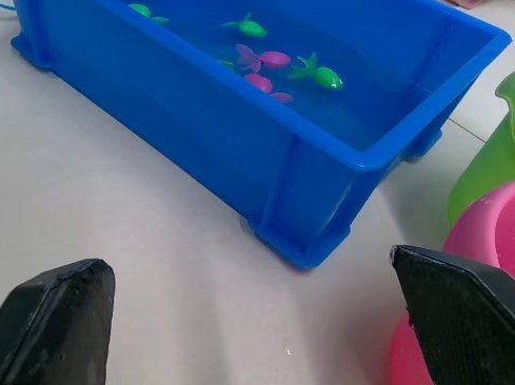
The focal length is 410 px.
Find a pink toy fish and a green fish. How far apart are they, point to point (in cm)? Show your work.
Pink toy fish: at (274, 60), depth: about 31.2 cm
Green fish: at (324, 76), depth: about 30.2 cm
Gap across the image: about 3.9 cm
Depth gap = 31.2 - 30.2 = 1.0 cm
Total distance = sqrt(gap across the image^2 + depth gap^2) = sqrt(3.9^2 + 1.0^2) = 4.0 cm
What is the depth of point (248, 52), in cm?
31.9
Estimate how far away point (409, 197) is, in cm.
27.3
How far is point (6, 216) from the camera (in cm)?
22.6
